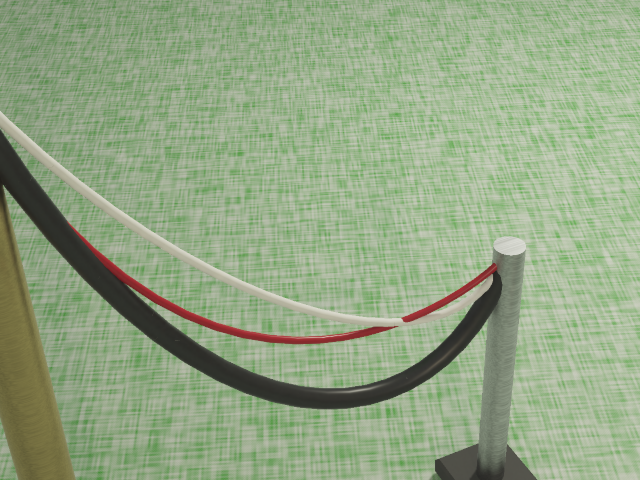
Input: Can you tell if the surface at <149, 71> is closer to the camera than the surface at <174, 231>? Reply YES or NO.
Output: NO.
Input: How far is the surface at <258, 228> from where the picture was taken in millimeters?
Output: ~1012 mm.
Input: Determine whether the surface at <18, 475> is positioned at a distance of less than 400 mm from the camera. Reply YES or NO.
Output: NO.
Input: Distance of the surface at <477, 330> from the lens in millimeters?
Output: ~638 mm.
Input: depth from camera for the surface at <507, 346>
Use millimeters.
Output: ~653 mm.
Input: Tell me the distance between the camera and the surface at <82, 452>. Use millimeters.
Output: ~782 mm.
